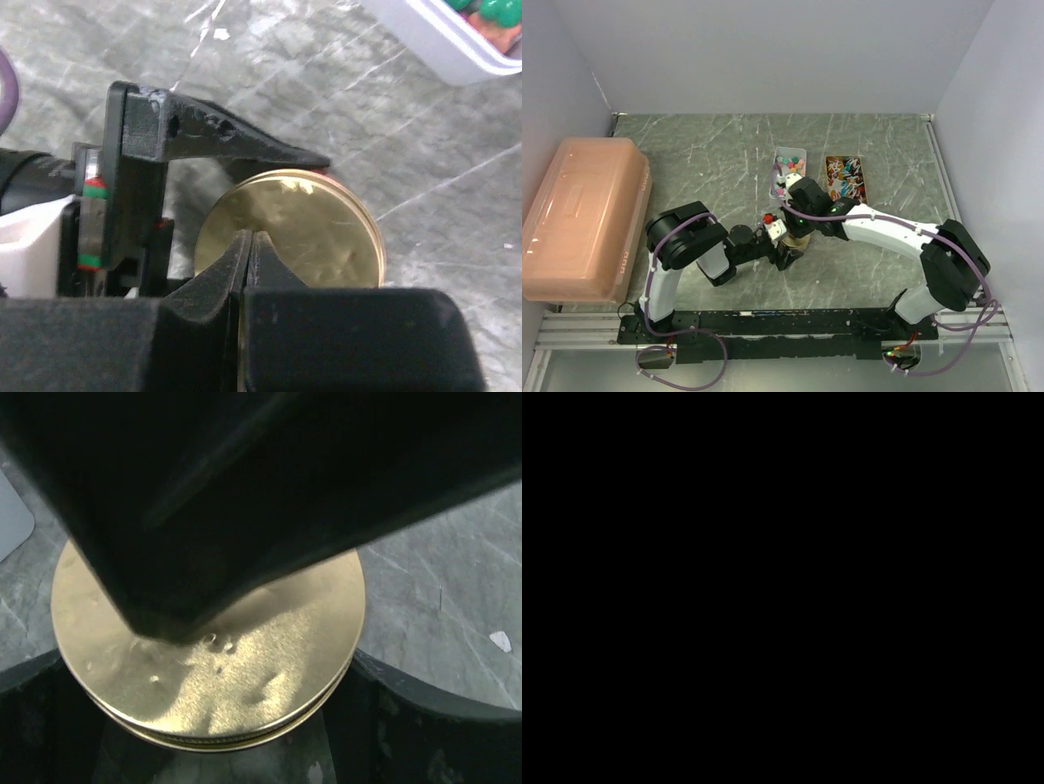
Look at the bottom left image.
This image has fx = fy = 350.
Q1. the depth at the gold lid at (245, 670), in cm? Use a full sentence.
A1. From the lens, the gold lid at (245, 670) is about 7.9 centimeters away.

Q2. what sideways move puts the gripper in line with the gold lid at (245, 670), in cm? Use a full sentence.
A2. With respect to the gripper tips, the lateral displacement of the gold lid at (245, 670) is 1.0 centimeters to the right.

